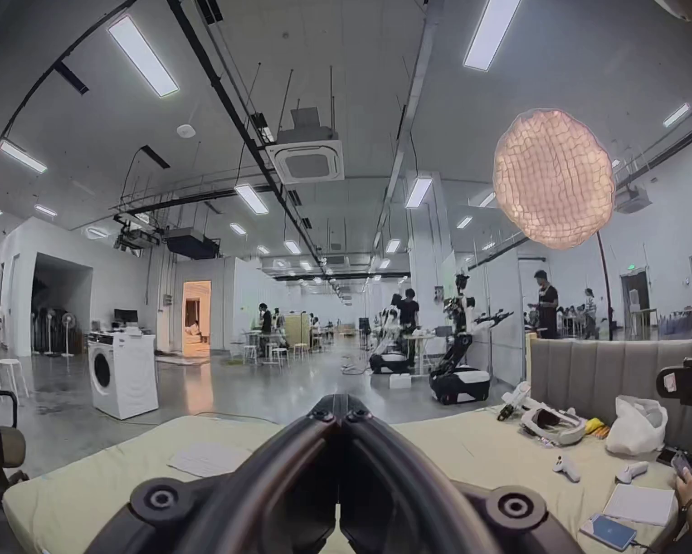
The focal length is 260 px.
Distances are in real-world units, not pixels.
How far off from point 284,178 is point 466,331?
11.107ft

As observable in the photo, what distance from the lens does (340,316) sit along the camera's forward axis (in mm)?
7734

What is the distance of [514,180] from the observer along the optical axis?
52.31 inches

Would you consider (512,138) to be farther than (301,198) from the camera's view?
No

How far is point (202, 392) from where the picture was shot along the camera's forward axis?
3127 mm

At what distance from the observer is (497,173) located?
1.412m

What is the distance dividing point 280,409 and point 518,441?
260.5 cm

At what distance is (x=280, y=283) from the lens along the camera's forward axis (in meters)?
7.676

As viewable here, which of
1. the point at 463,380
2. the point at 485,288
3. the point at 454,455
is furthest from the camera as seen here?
the point at 485,288

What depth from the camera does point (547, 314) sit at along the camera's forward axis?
3.387 m

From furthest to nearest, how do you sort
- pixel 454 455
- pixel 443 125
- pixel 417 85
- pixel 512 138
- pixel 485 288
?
pixel 443 125, pixel 485 288, pixel 417 85, pixel 512 138, pixel 454 455

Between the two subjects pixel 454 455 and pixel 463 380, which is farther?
pixel 463 380

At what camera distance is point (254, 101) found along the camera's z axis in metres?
4.114

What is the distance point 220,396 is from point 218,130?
5331mm

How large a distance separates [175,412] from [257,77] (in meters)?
5.275

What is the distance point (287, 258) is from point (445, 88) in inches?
252.85

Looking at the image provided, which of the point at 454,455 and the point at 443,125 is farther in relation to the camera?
the point at 443,125

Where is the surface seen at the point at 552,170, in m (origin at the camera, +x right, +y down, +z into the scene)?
(1.163, -0.620, 1.070)

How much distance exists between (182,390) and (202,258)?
16.137ft

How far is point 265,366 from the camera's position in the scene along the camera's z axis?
5.553 metres

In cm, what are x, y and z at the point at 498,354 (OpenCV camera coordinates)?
(218.3, 108.4, 314.3)

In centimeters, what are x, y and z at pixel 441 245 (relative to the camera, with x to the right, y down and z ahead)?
(255.4, -86.3, 653.5)

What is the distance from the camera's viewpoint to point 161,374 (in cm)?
390.9
